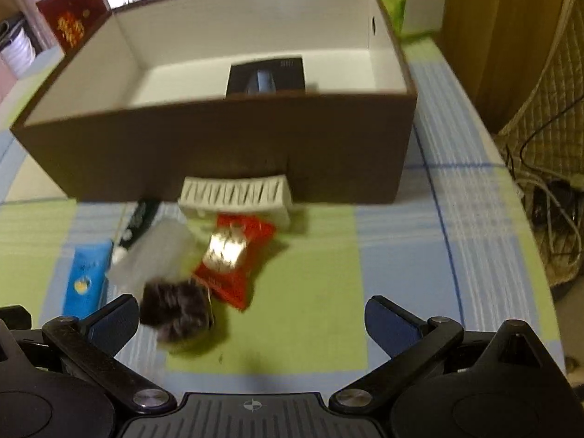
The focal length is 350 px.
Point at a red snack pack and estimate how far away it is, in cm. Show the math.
Pixel: (230, 255)
Edge pixels: (217, 296), (251, 216)
Span in pixels = √((251 - 217)² + (296 - 216)²) = 87 px
True span ≈ 6.5 cm
Depth = focal length · true span / span in pixels = 350 · 6.5 / 87 = 26.1 cm
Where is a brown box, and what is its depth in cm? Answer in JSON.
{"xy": [133, 113], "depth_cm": 22.6}
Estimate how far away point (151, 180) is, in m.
0.298
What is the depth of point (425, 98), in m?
0.338
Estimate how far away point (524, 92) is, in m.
0.668
